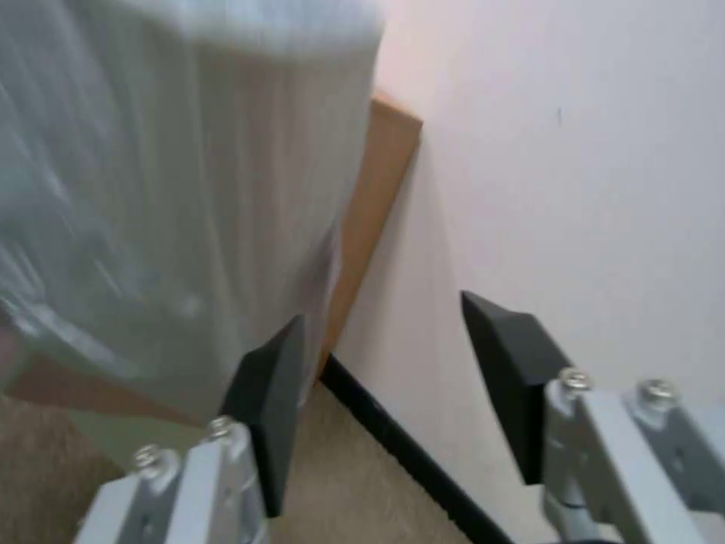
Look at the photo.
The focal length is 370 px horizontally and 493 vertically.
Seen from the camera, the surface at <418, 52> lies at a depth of 62 centimeters.
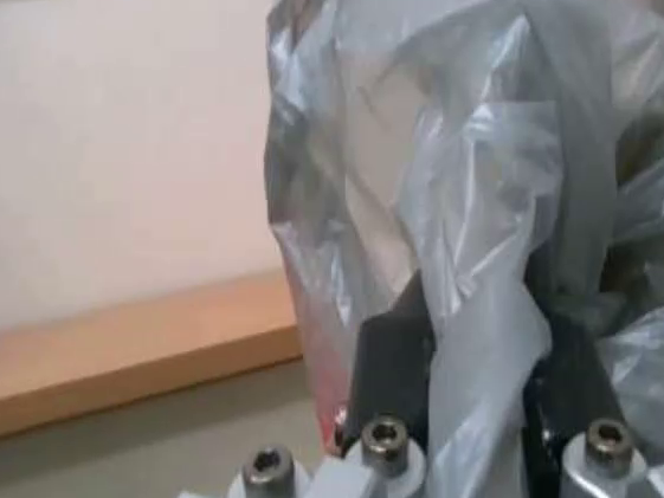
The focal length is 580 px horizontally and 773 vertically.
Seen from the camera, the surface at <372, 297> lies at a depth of 15 centimeters.
